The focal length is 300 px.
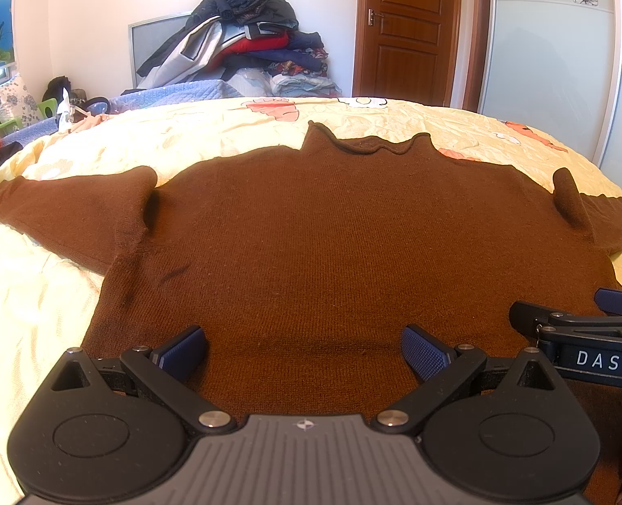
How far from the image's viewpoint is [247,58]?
5.131 ft

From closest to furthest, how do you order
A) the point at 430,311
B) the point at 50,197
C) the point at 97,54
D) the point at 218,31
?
the point at 430,311 < the point at 50,197 < the point at 218,31 < the point at 97,54

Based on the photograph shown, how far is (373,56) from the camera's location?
6.516 feet

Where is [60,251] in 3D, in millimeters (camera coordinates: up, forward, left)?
(2, 183, 201)

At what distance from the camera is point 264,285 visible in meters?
0.17

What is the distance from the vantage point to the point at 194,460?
1.73 inches

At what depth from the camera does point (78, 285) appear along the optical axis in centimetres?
16.1

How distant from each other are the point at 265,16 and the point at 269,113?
150.3 cm

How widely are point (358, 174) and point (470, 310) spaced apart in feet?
0.56

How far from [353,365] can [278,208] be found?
13.6cm

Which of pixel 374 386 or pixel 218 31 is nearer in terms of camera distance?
pixel 374 386

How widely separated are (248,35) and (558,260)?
1.85 meters

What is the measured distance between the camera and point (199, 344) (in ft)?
0.42

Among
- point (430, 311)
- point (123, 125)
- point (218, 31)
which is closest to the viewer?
point (430, 311)

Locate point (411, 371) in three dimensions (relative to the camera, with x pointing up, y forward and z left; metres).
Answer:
(-0.055, 0.129, -0.047)

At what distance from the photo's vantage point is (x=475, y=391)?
0.08m

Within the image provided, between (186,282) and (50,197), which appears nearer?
(186,282)

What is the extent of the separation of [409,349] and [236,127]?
0.38 m

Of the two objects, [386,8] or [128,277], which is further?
[386,8]

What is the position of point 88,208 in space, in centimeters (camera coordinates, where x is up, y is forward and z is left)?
(4.1, 21.9, 20.1)

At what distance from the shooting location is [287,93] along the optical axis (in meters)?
1.76

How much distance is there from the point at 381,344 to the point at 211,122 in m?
0.42

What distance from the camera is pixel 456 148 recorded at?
0.38m
